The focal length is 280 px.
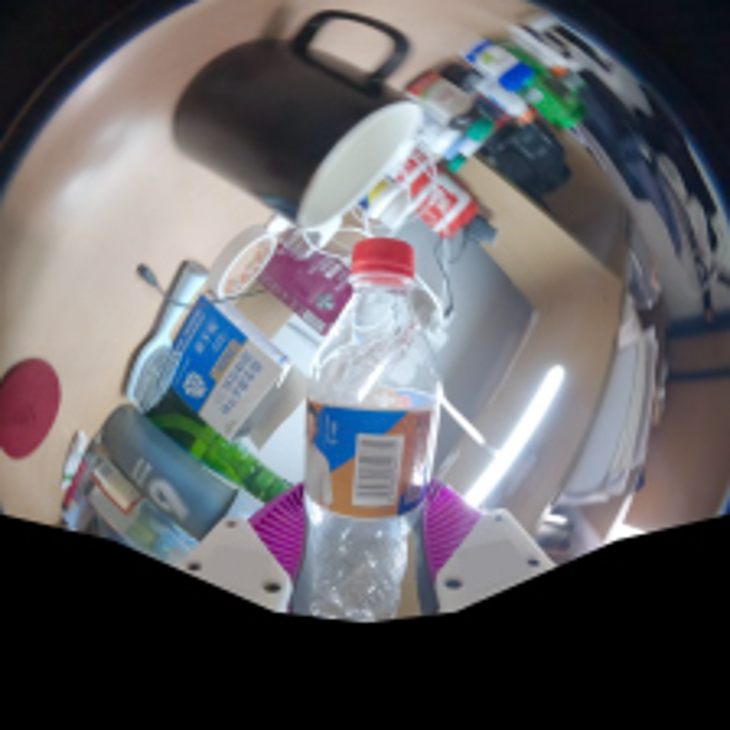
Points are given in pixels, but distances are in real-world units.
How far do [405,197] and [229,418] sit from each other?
0.344 meters

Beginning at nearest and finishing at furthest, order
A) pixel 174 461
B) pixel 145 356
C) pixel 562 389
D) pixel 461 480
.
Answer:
pixel 145 356 < pixel 174 461 < pixel 562 389 < pixel 461 480

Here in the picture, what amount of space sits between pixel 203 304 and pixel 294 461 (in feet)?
1.309

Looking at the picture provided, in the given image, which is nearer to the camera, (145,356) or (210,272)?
(145,356)

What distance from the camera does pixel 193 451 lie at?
29.2cm

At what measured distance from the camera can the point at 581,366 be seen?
1.148 feet

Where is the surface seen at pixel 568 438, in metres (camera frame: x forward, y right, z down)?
(0.296, 0.267, 0.099)

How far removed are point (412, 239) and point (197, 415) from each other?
57.0 centimetres

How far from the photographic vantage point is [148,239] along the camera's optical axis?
135mm

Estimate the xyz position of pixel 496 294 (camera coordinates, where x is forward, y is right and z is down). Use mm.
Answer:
(700, 353, -185)

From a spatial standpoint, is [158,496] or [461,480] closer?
[158,496]

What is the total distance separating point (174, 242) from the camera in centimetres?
16.7

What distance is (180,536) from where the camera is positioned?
0.787ft

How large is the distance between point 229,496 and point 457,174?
61.8 centimetres

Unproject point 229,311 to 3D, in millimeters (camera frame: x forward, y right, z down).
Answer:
(299, -159, -60)

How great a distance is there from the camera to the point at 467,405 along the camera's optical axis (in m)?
0.651

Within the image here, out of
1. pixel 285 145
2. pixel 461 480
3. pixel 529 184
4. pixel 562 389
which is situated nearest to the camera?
pixel 285 145

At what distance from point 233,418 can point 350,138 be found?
0.310 metres

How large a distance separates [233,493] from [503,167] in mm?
761

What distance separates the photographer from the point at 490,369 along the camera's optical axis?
0.681 metres

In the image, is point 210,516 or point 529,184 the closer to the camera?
point 210,516

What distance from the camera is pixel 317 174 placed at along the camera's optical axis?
0.309 ft

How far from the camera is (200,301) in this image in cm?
27.3
